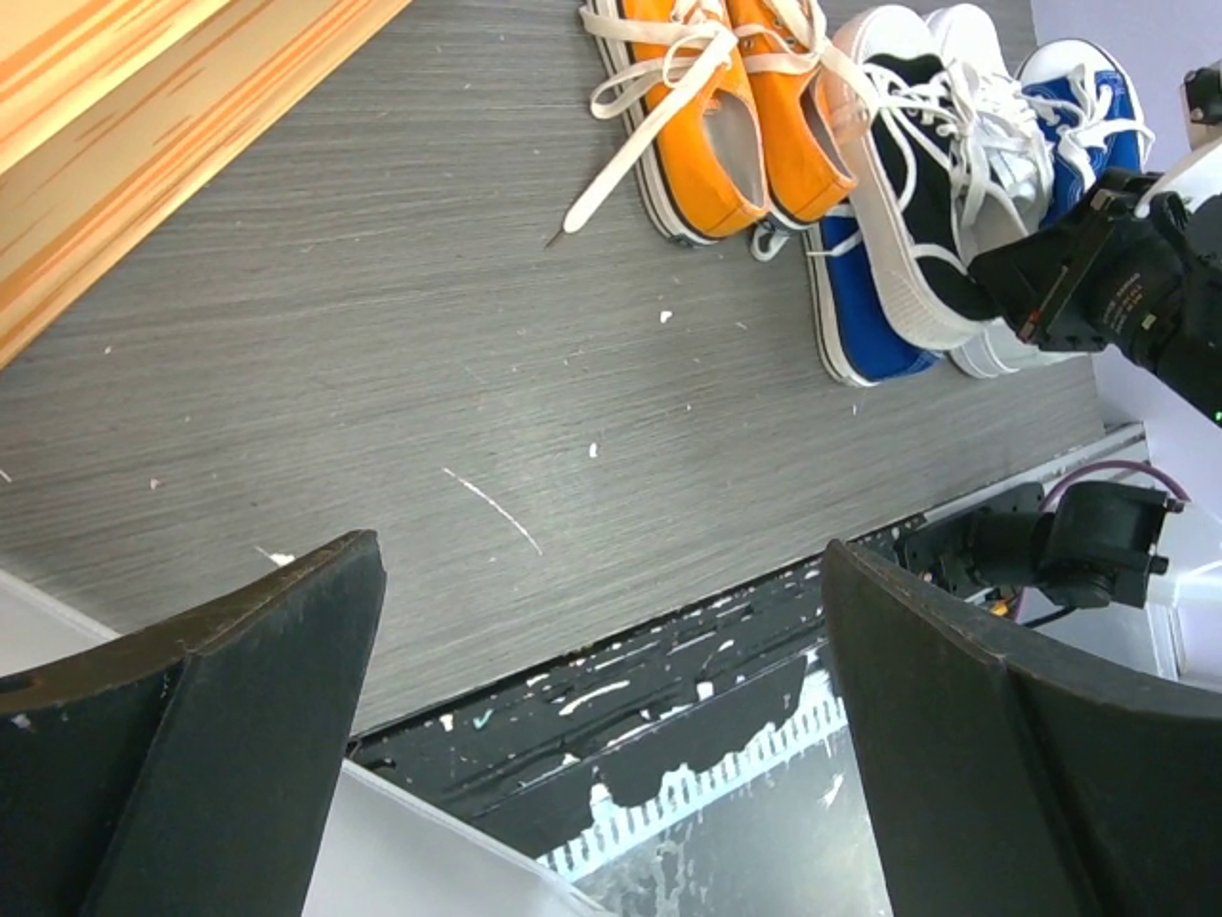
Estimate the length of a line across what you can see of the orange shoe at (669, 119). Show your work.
True size ≈ 10.6 cm
Edge pixels: (593, 114), (759, 125)
Size in pixels = sqrt((759 - 593)^2 + (125 - 114)^2) = 166 px
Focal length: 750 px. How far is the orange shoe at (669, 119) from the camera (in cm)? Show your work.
Depth = focal length * true size / size in pixels = 750 * 10.6 / 166 = 47.9 cm
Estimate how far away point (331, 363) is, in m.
0.396
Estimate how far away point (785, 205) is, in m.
0.487
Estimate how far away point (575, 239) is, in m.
0.472
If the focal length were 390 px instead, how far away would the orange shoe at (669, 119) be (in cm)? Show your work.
Depth = focal length * true size / size in pixels = 390 * 10.6 / 166 = 24.9 cm
